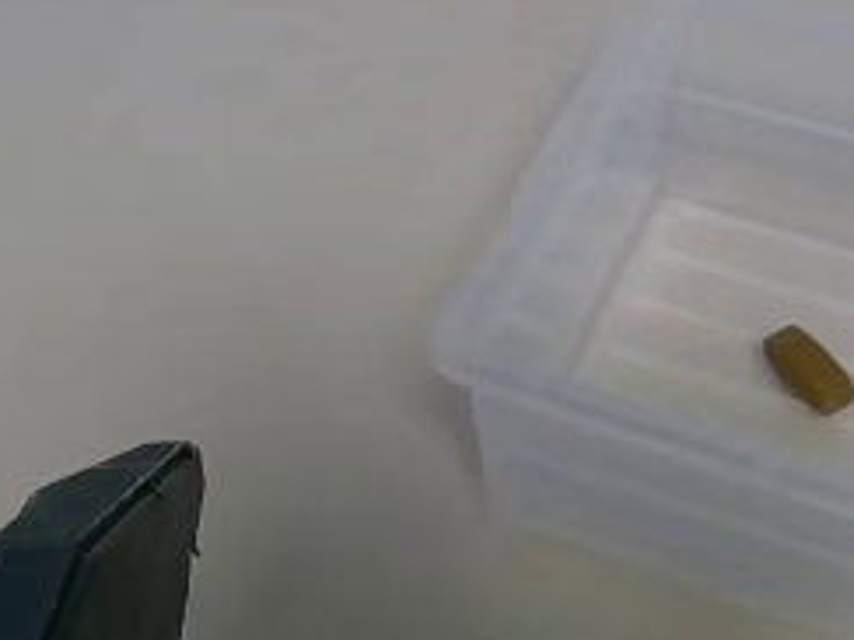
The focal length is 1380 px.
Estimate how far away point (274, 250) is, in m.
0.275
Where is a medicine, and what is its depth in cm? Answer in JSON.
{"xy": [803, 361], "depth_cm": 24.5}
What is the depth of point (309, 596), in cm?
22.5
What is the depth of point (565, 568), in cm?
22.6
